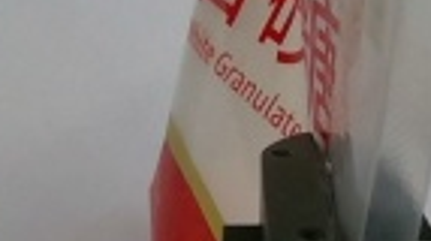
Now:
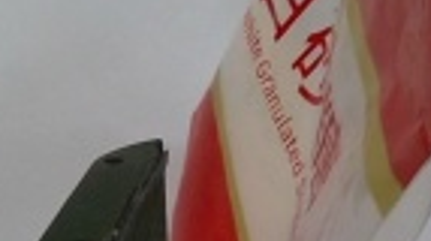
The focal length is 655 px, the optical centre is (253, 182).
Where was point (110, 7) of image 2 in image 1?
[89, 43]
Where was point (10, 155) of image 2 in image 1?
out of view
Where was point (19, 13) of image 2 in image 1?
out of view
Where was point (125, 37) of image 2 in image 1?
[105, 87]
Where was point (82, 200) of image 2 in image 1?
on the gripper
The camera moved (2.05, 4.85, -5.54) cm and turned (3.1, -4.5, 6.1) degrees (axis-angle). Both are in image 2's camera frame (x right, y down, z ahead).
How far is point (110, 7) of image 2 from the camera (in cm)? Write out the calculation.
In image 1: (89, 43)
Lens distortion: small
With the camera's turn undone = (89, 43) rotated by (-3.1, 4.5, -6.1) degrees = (132, 97)
Shift in y = 97 - 7 = 90 px
Pixels from centre = 97 - 182 = -85 px
Depth = (focal length * move down - pixels from centre * move ahead) / shift = (655 * 4.85 - (-85) * (-5.54)) / 90 = (3176.75 - 470.9) / 90 = 2705.85 / 90 = 30.1 cm
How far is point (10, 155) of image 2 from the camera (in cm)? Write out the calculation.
In image 1: out of view, so can't triangulate
Estimated depth: about 24.3 cm
